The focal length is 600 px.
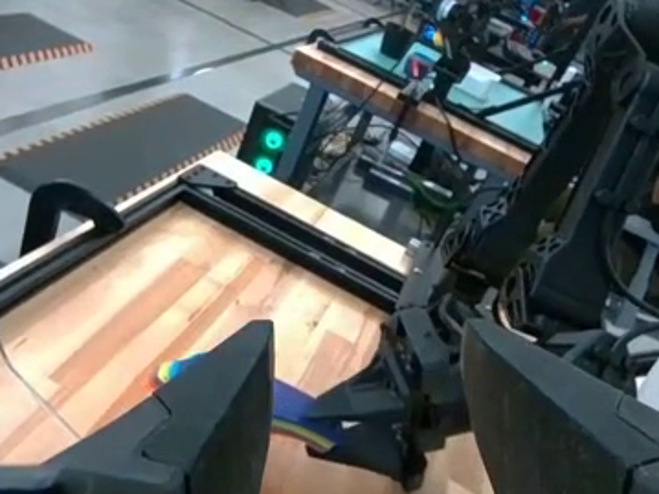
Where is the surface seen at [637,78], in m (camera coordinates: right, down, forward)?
(0.238, -0.130, 0.458)

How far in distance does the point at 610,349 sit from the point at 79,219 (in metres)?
0.523

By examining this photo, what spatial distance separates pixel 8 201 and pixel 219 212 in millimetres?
1587

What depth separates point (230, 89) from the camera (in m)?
3.724

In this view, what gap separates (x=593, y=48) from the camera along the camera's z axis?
1.693 ft

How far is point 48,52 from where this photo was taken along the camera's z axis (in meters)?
3.146

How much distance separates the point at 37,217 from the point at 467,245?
46.6cm

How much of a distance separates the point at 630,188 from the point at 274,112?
1.938 m

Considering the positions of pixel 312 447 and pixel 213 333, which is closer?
pixel 312 447

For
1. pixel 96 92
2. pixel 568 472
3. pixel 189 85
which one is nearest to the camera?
pixel 568 472

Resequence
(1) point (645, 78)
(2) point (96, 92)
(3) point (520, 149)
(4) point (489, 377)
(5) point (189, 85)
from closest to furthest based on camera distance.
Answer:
(4) point (489, 377) < (1) point (645, 78) < (3) point (520, 149) < (2) point (96, 92) < (5) point (189, 85)

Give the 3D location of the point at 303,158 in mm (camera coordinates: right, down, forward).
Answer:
(-93, -318, 2148)

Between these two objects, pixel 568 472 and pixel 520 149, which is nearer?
pixel 568 472

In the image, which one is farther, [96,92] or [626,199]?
[96,92]

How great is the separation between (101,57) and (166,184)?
299.5cm

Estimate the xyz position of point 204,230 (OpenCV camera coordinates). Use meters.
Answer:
(-0.153, -0.020, 0.728)

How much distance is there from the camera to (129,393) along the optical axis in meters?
0.484

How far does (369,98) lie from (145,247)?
1.202m

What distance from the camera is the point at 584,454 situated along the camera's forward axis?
2.66 inches

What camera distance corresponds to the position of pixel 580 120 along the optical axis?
547 millimetres

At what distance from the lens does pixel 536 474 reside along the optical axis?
3.11 inches

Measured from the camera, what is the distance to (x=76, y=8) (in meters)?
3.830

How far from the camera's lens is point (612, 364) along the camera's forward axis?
0.422 m
